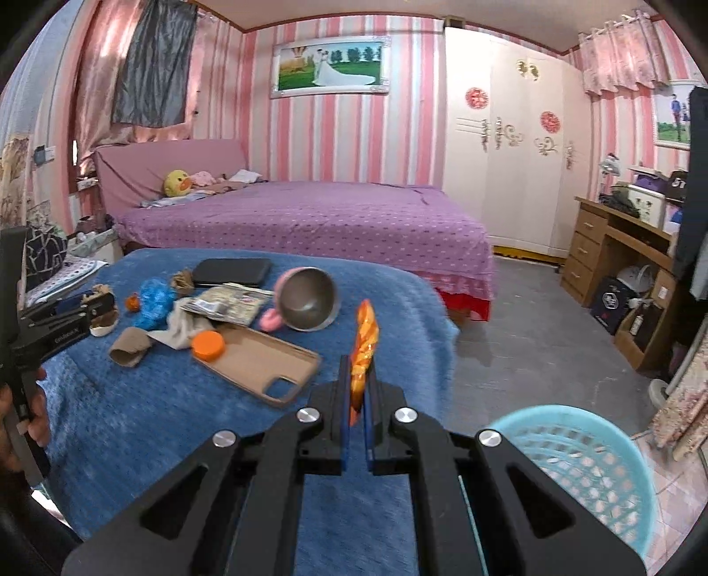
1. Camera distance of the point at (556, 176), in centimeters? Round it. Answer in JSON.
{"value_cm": 184}
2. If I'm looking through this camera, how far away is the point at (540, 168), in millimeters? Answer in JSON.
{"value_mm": 1851}
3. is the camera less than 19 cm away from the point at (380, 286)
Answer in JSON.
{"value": false}
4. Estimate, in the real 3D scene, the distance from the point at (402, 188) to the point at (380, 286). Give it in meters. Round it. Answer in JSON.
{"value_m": 1.89}
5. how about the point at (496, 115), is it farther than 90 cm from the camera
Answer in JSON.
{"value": true}
